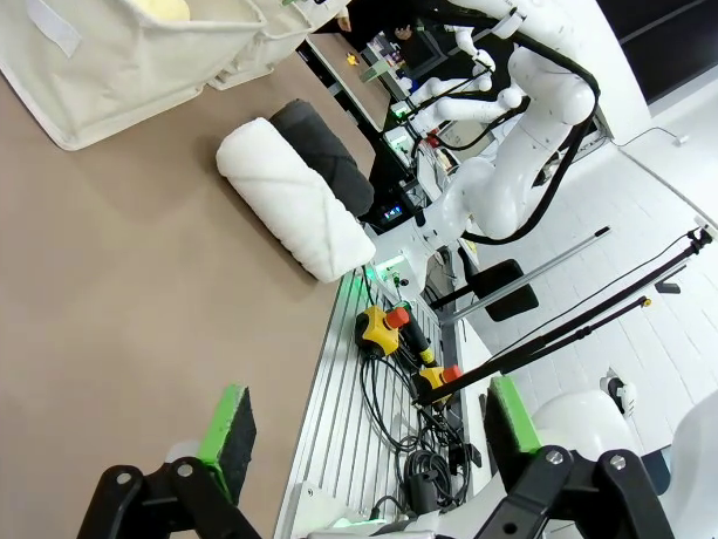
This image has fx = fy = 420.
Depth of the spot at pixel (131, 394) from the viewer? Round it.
It's about 0.25m away.
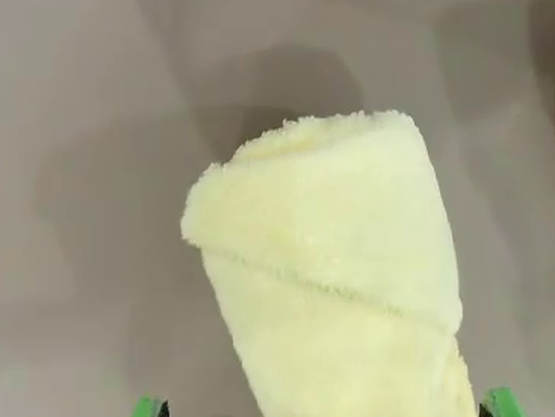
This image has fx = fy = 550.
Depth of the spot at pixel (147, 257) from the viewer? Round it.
It's about 0.21m away.
